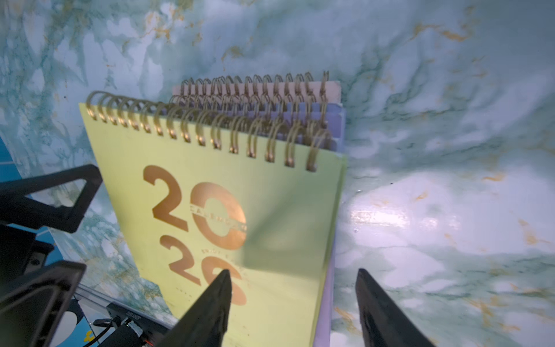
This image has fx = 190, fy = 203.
The depth at the calendars located at column 269, row 195 is 7.9 cm.
Pixel column 217, row 293 lies at a distance from pixel column 88, row 288 of about 62.9 cm.
From the lens, pixel column 430, row 96 is about 11.7 cm away.
